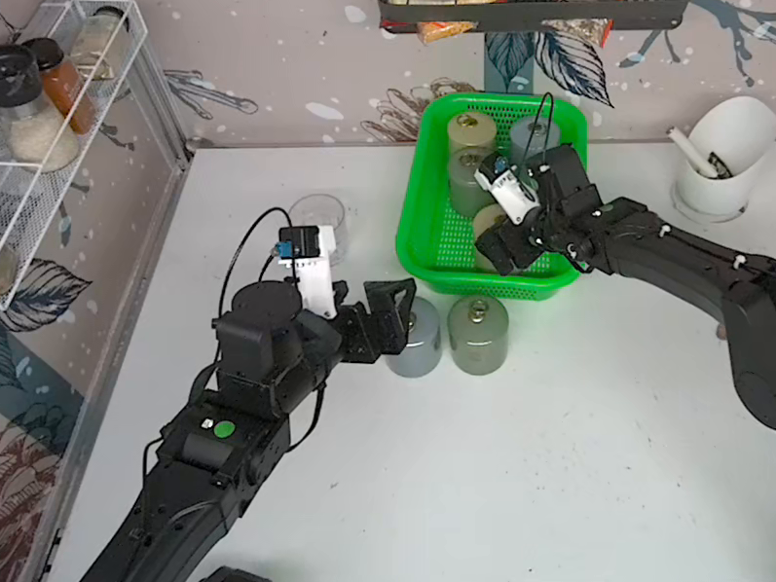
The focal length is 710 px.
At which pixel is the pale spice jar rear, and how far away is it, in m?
(96, 43), 0.864 m
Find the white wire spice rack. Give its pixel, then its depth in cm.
(18, 137), 74.6 cm
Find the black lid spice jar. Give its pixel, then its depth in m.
(7, 76), 0.691 m
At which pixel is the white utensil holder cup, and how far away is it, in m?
(735, 134), 1.069 m
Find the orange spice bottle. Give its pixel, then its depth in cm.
(62, 87), 76.4 cm
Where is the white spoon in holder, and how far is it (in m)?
(674, 132), 1.038 m
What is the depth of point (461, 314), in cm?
91.3
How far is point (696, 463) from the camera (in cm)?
88.7
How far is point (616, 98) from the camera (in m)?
1.231
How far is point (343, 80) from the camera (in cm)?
118.8
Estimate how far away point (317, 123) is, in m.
1.244
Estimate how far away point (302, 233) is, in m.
0.663
